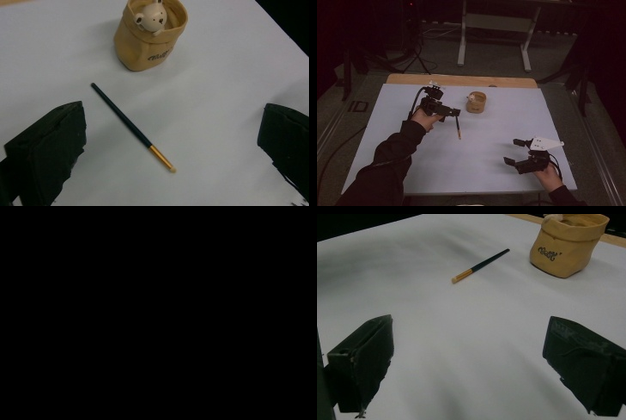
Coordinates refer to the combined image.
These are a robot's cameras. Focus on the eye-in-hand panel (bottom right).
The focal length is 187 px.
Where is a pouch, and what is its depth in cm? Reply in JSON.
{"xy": [568, 243], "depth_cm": 25.0}
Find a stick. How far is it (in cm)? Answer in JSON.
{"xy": [480, 266], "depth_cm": 32.4}
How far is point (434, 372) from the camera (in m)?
0.190
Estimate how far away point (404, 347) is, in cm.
21.6
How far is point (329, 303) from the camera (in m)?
0.291
